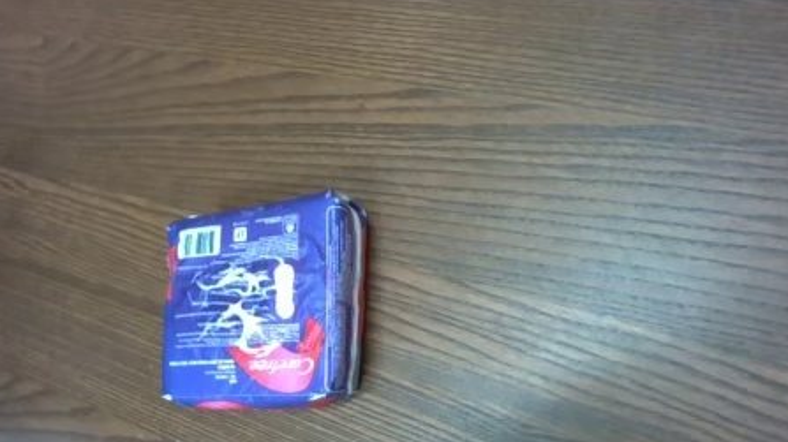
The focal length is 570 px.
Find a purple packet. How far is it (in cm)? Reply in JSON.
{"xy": [261, 335], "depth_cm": 33.5}
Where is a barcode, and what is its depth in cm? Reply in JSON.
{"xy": [200, 240], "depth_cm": 36.0}
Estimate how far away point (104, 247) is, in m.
0.45
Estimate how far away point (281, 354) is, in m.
0.33
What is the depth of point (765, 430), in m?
0.30
